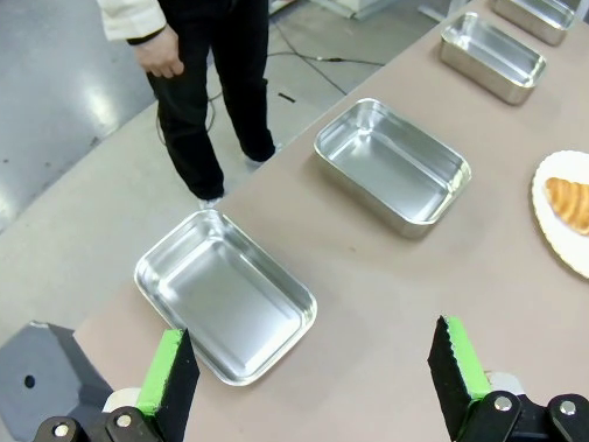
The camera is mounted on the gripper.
- please estimate depth for the grey stool at x=37, y=380
(Unit: cm) Roughly is fine. Return JSON.
- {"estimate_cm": 83}
- Please give distance of the spot at x=265, y=241 from the grey stool at x=37, y=380. (Unit: cm) Roughly is fine. Return JSON.
- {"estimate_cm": 75}
- Which object, the spot at x=265, y=241 or the spot at x=492, y=32, has more distance to the camera? Return JSON.
- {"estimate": "spot at x=492, y=32"}
- What is the distance between the camera and the spot at x=23, y=71? (Unit: cm) Roughly is fine. Return JSON.
- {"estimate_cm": 198}
- From the camera's viewpoint, is the spot at x=57, y=259 closer in than the spot at x=331, y=329? Return JSON.
- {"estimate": false}
- Tell me by how much the spot at x=76, y=48 is farther from the camera than the spot at x=127, y=177. (Unit: cm) Roughly is fine. Return JSON.
- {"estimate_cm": 41}
